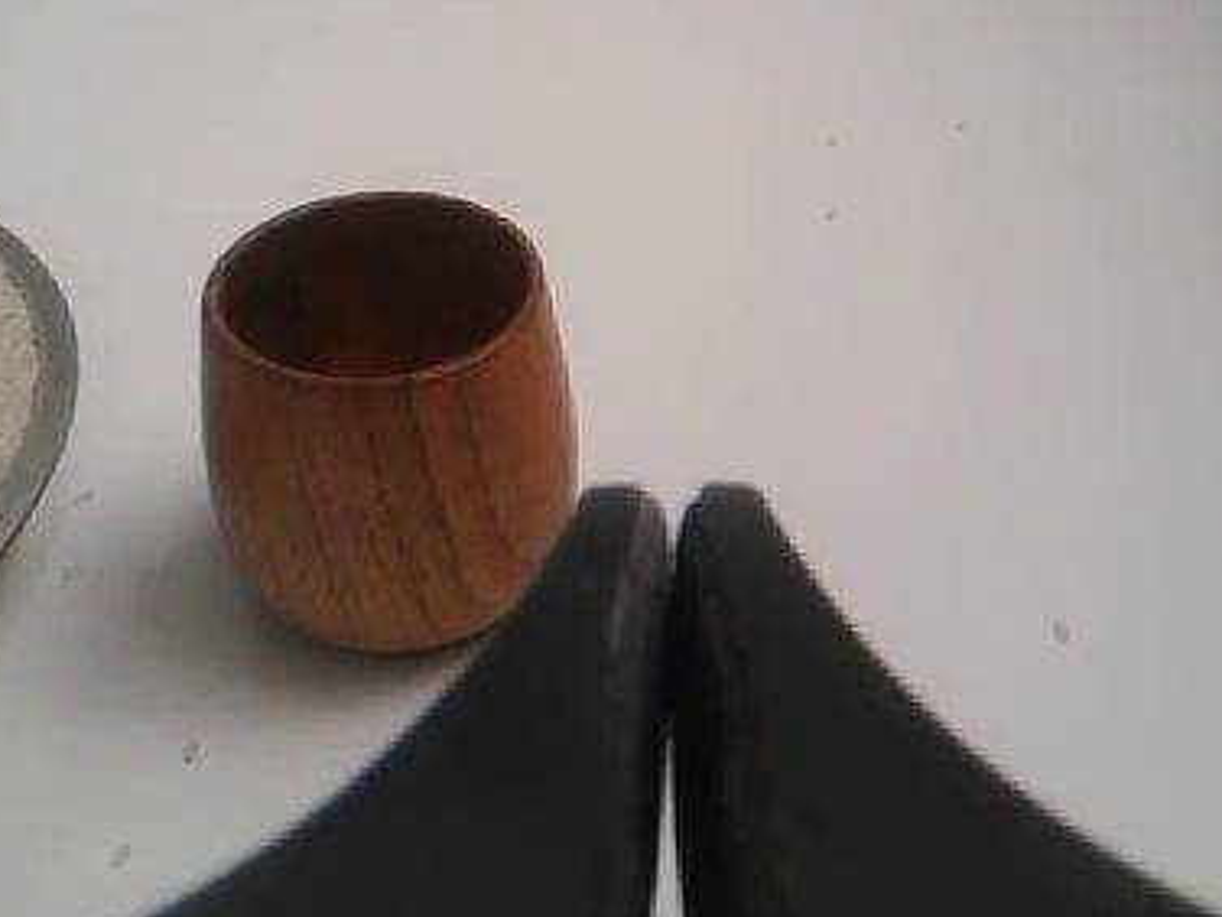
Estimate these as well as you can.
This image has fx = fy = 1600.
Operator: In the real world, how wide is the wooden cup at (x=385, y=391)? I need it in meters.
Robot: About 0.074 metres, judging by the image.
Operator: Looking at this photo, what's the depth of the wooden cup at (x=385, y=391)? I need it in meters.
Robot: The wooden cup at (x=385, y=391) sits about 0.300 metres away.
